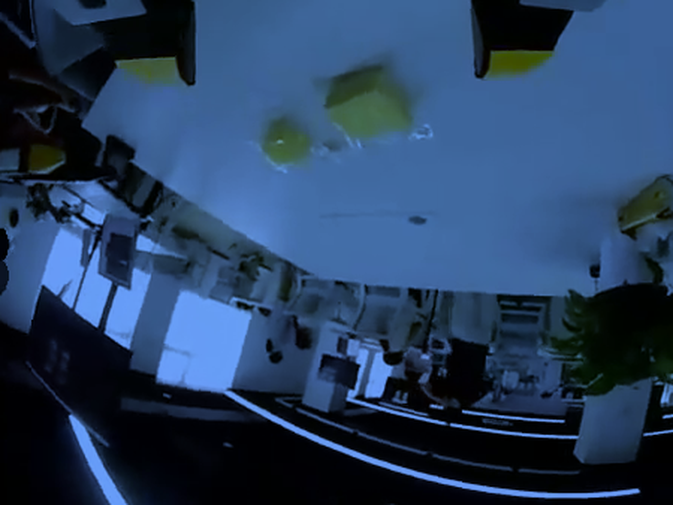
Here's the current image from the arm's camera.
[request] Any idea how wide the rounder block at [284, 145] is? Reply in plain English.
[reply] The physical width of the rounder block at [284, 145] comes out to 86 mm.
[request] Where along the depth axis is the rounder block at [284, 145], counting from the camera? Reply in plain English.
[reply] The estimated depth of the rounder block at [284, 145] from the camera is 479 mm.
